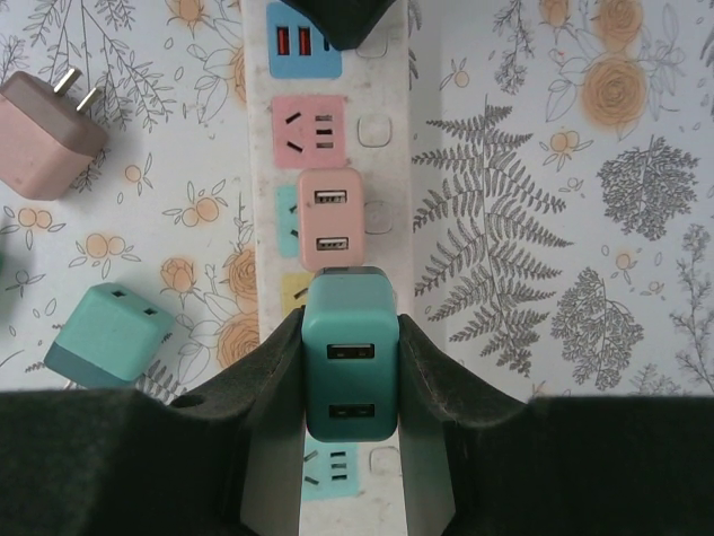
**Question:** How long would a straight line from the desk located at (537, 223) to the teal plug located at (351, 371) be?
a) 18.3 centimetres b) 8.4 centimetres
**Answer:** a)

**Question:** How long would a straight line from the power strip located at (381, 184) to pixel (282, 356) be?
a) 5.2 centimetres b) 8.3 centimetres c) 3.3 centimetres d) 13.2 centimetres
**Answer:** d)

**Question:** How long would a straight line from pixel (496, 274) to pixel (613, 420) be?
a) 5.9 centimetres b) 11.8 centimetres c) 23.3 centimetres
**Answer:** c)

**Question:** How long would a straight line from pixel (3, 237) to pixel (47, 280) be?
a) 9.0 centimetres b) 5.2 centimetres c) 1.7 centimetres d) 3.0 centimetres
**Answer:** d)

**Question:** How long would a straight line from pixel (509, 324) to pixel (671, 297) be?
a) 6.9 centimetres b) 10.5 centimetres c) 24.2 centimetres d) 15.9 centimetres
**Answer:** b)

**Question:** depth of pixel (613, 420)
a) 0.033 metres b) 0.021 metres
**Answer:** a)

